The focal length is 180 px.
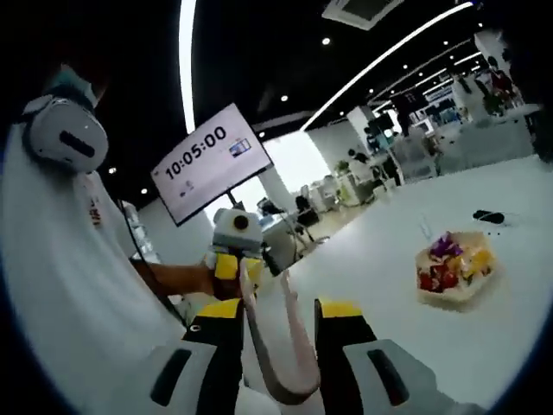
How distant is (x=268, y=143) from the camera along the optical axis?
5275 mm

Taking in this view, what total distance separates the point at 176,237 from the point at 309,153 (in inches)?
179.25

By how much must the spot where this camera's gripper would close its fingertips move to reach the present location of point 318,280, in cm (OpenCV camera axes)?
(11.2, 15.7, 42.3)

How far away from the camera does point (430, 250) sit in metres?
0.32

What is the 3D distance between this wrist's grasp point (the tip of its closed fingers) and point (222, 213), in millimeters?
195

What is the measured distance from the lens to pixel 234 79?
7.416 feet

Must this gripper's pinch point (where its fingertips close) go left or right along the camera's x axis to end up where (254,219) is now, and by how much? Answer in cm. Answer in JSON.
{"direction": "left", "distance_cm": 5.2}

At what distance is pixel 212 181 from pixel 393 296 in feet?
2.65

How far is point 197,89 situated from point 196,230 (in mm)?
2847

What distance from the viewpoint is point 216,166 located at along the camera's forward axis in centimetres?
77.6

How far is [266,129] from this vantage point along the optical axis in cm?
479.0

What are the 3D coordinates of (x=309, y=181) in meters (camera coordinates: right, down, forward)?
(0.913, -1.017, 5.501)

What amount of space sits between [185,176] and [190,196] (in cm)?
10.3

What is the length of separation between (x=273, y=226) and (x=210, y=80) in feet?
7.70

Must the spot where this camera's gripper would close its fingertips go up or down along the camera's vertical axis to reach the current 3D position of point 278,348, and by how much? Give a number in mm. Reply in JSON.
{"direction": "down", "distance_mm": 249}

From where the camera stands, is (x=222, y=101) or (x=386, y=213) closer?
(x=386, y=213)

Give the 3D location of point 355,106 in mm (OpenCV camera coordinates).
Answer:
(2651, -3775, 5219)

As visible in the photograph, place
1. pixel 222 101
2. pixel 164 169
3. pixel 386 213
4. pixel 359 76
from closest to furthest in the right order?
1. pixel 386 213
2. pixel 164 169
3. pixel 222 101
4. pixel 359 76

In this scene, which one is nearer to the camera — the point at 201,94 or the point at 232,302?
the point at 232,302

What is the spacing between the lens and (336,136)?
5.78 m

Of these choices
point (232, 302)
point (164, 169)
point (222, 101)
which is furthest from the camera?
point (222, 101)

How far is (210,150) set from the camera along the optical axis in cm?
75.9

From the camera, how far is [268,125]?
4.36 metres

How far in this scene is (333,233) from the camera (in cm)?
314.1

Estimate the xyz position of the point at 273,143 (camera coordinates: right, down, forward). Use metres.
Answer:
(-0.200, -2.186, 5.319)

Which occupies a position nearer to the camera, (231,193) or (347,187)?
(231,193)
